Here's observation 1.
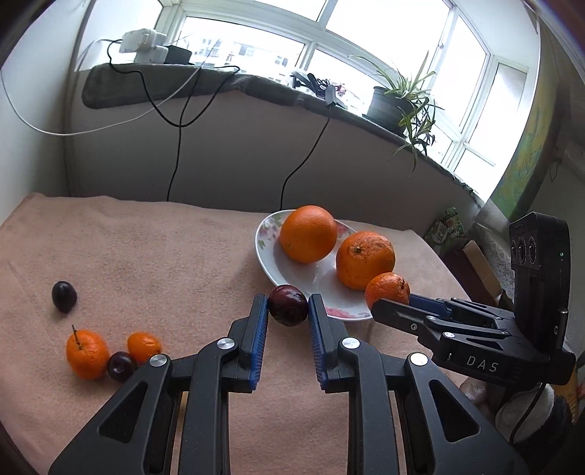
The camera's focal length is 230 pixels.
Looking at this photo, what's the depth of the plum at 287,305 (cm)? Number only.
11.2

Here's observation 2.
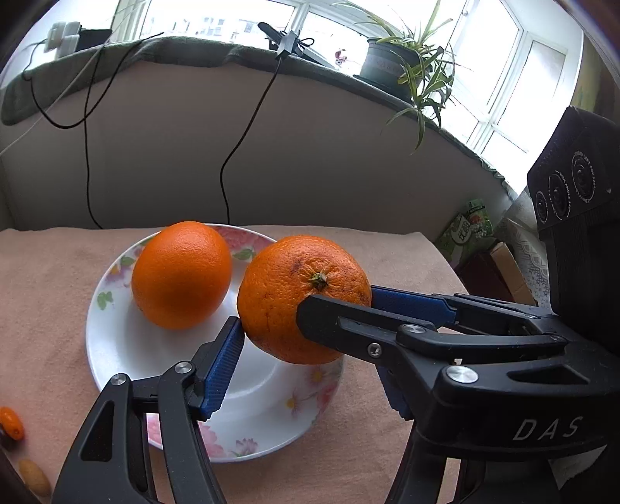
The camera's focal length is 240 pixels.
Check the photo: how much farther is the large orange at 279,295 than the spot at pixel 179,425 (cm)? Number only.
5.5

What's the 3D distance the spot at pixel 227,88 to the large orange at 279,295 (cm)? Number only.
29.2

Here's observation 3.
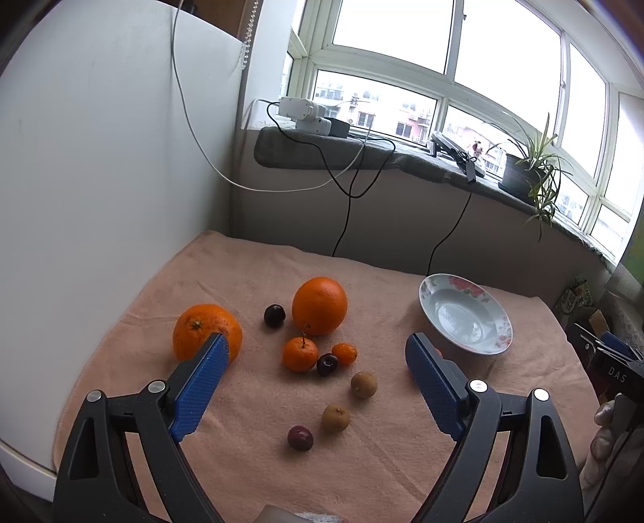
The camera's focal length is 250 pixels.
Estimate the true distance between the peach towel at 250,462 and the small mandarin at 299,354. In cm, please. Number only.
12.0

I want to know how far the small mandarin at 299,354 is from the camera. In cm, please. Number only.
23.9

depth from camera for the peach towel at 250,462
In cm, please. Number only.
15.5

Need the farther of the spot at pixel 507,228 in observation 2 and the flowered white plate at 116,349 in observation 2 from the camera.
spot at pixel 507,228 in observation 2

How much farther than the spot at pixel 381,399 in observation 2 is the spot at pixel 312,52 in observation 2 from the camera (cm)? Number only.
25.4

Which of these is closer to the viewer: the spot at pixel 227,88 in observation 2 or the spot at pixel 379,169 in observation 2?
spot at pixel 227,88 in observation 2

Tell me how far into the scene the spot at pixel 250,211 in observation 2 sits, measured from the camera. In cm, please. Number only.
40.3

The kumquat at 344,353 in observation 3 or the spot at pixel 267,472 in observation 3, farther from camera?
kumquat at 344,353 in observation 3

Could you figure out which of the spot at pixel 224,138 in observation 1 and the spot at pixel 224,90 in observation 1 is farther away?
spot at pixel 224,138 in observation 1

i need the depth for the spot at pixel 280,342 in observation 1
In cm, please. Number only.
18.7

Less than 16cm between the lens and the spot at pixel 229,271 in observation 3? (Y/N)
N

